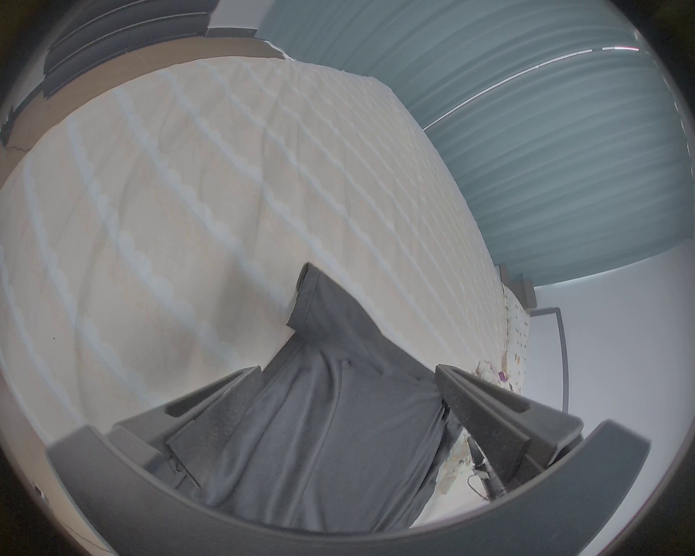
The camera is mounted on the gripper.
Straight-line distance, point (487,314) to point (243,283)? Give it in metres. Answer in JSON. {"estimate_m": 0.937}
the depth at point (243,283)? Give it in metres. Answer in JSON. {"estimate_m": 0.164}
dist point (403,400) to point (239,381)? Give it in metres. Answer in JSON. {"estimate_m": 0.283}
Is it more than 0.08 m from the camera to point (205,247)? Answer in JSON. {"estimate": true}
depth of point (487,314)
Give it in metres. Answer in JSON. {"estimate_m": 0.718}
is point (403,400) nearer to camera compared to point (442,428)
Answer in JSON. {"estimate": true}
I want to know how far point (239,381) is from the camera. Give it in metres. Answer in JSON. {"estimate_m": 0.072}
